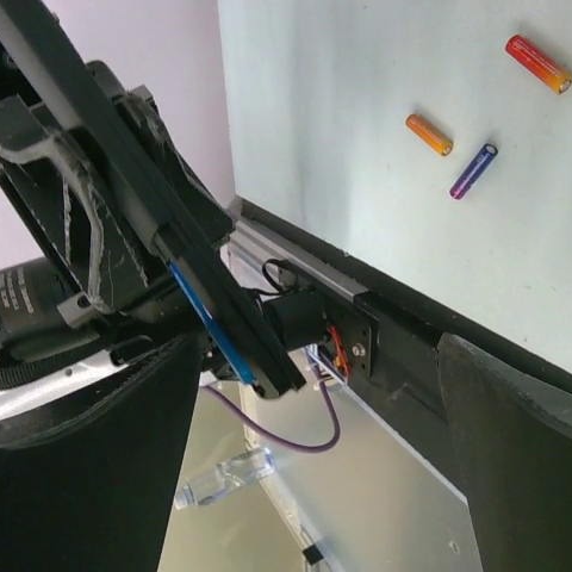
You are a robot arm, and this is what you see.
### what's the forward distance to the blue battery @ (487,154) from the fingertips along the tool axis
Use metres.
0.167 m

### What's the horizontal offset of the blue battery @ (487,154) from the tool tip in this view (metres)?
right: 0.105 m

### what's the side-to-side gap from the fingers to the orange battery @ (529,56)
Use metres.
right: 0.113 m

### Teleop check — nudging the hand 0.075 m forward, would it still be short of the orange battery @ (529,56)? Reply YES or NO.
YES

